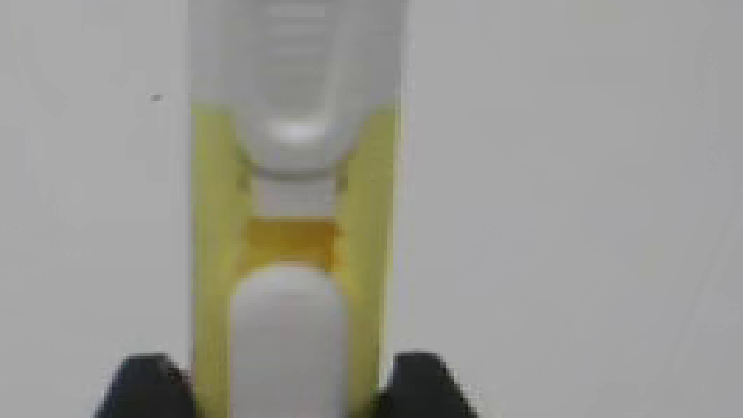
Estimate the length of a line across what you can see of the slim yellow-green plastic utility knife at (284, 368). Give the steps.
Real size ≈ 1.4 cm
Opposite edges: (194, 368), (377, 368)
Apparent size = 377 - 194 = 183 px
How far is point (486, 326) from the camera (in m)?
0.377
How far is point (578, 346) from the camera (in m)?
0.374
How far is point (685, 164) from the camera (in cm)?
46.0
